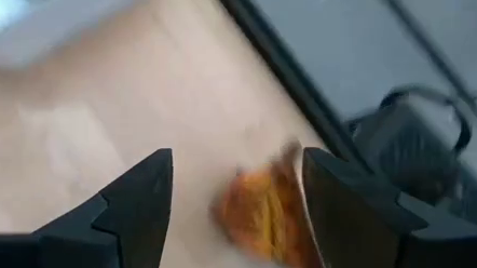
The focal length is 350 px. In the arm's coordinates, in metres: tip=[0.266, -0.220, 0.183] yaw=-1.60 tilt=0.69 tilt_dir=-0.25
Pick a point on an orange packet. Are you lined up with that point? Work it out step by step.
Orange packet: at (258, 213)
Where the gripper would land if lowered straight down: (175, 194)
Error right in the image ≈ 0.041 m
Error up in the image ≈ -0.015 m
Image right, in the arm's axes = (cos(yaw), sin(yaw)) = (cos(-1.60), sin(-1.60)) = (-0.029, -1.000)
Image up, in the arm's axes = (-sin(yaw), cos(yaw)) = (1.000, -0.029)
Move = error right * image right + error up * image up = 0.041 * (-0.029, -1.000) + (-0.015) * (1.000, -0.029) = (-0.016, -0.041) m
Goal = tip + move = (0.266, -0.220) + (-0.016, -0.041) = (0.250, -0.261) m
Length of the move = sqrt((-0.016)^2 + (-0.041)^2) = 0.044 m
Lined up (within 0.02 m)? 0.044 >= 0.02, so no
